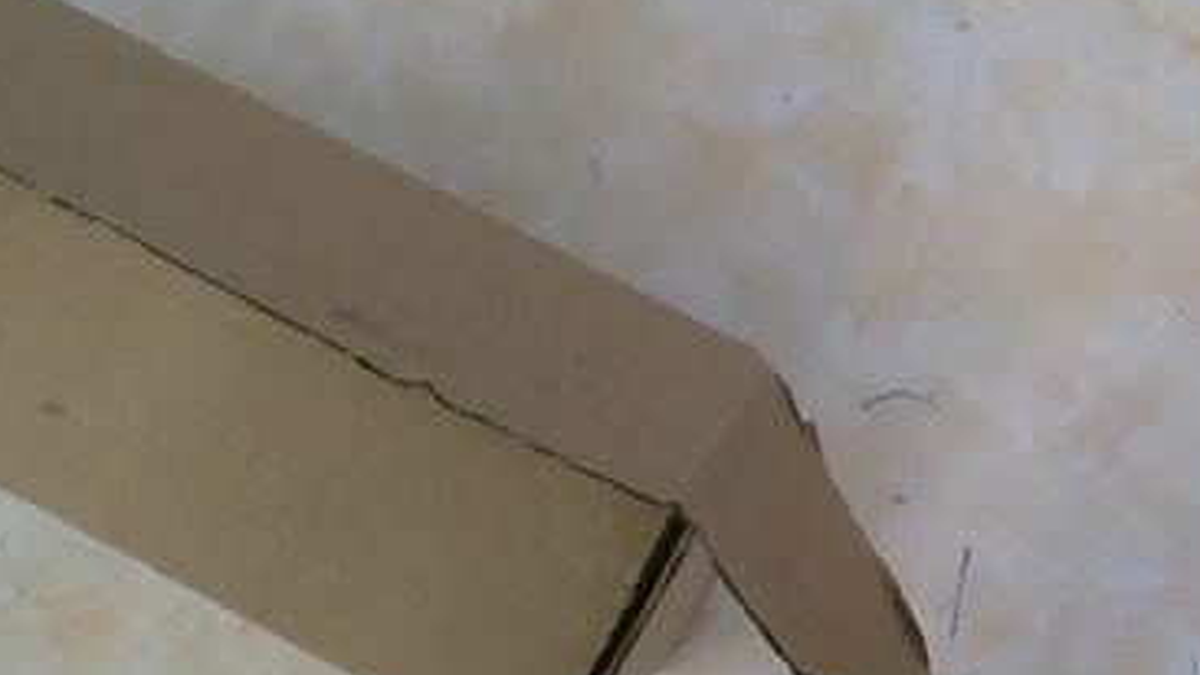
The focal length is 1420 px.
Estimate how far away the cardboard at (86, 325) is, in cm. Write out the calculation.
Real span: about 6.6 cm
Opposite edges: (4, 487), (211, 81)
Apparent span = sqrt((211 - 4)^2 + (487 - 81)^2) = 456 px
Depth = focal length * real span / apparent span = 1420 * 6.6 / 456 = 20.6 cm
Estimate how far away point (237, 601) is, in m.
0.20
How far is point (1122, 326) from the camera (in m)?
0.39
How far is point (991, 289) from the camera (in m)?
0.39
